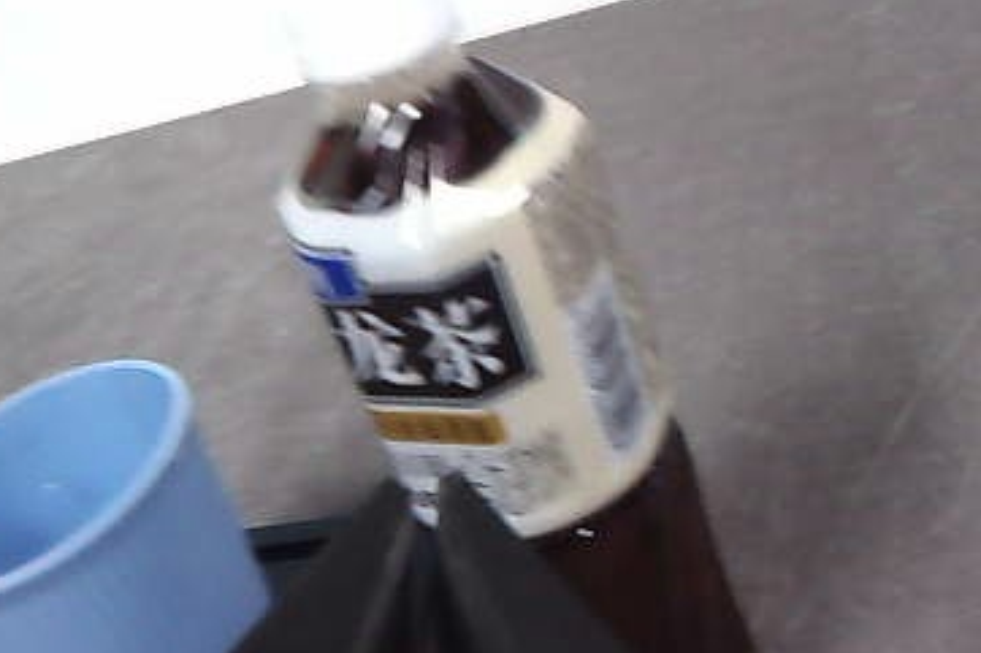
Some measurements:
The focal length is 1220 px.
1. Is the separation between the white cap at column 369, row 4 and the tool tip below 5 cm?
No
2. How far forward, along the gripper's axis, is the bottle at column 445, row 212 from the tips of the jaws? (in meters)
0.089 m
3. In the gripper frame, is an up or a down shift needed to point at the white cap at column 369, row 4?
Up
